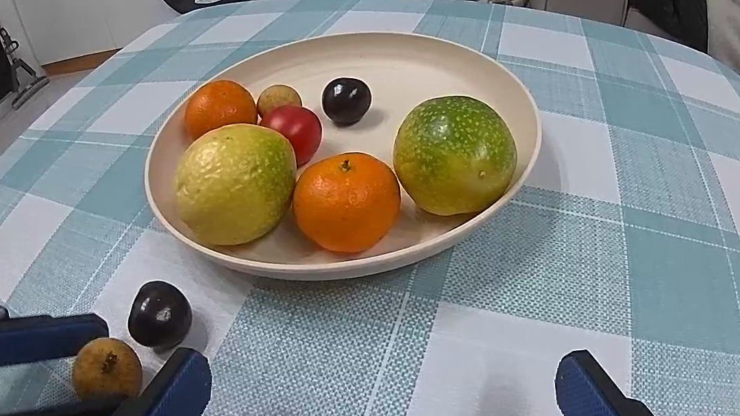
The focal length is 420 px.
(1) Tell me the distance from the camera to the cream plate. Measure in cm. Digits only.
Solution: 25
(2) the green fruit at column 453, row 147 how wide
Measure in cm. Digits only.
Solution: 5
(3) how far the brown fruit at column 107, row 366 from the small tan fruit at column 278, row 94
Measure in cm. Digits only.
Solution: 16
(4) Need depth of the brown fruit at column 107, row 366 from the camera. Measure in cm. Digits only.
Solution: 12
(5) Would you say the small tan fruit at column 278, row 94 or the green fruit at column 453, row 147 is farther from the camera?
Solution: small tan fruit
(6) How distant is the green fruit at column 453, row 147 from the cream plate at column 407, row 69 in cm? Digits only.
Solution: 14
